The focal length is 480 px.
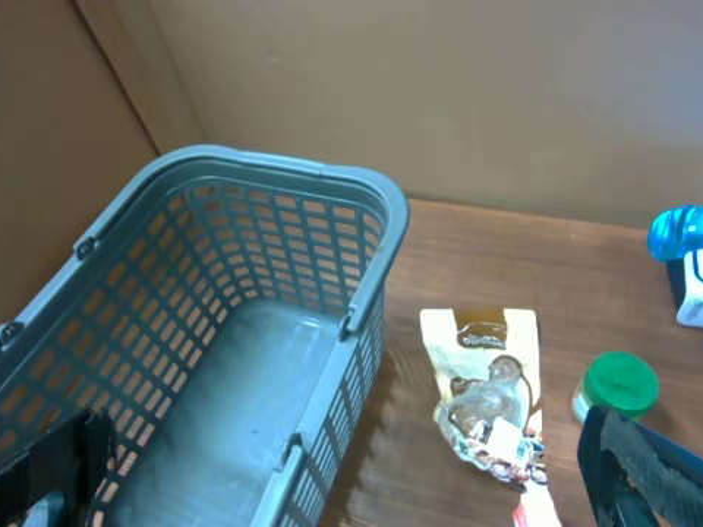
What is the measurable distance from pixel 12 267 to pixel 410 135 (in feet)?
1.892

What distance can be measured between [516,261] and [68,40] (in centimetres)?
68.4

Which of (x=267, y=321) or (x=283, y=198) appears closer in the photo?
(x=283, y=198)

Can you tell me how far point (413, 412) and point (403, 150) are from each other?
40.7 cm

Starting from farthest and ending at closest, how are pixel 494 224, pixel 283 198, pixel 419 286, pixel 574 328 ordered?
pixel 494 224 > pixel 419 286 > pixel 574 328 > pixel 283 198

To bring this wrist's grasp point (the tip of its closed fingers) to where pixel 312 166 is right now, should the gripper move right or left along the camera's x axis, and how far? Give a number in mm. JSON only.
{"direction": "left", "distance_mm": 37}

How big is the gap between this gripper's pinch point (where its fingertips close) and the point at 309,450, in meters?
0.232

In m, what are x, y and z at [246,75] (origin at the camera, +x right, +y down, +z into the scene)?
(-0.165, -0.296, 0.744)

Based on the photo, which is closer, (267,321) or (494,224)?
(267,321)

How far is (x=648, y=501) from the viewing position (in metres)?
0.076

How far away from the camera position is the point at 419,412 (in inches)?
23.23

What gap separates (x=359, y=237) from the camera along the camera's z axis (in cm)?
50.8

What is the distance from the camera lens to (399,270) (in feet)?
2.412

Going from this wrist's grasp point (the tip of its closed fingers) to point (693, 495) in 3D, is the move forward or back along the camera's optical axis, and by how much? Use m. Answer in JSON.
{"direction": "back", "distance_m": 0.030}

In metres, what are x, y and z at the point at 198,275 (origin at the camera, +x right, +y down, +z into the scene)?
(-0.195, 0.016, 0.603)

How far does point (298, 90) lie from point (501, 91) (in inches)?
11.94

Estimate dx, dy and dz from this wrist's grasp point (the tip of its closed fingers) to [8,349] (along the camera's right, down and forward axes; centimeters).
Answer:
(-28.9, 3.9, 30.0)

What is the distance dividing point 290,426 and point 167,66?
0.592 meters

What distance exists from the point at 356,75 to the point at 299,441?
1.788 feet

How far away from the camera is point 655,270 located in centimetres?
67.2

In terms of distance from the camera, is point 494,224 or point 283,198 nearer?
point 283,198

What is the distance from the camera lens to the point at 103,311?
0.475 metres

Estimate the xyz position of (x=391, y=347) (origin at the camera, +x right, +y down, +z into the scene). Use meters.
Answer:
(0.055, 0.116, 0.653)

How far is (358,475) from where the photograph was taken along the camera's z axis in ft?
1.816

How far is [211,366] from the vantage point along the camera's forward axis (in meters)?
0.633

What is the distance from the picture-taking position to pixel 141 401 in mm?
551

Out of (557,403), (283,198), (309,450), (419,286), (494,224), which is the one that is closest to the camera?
(309,450)
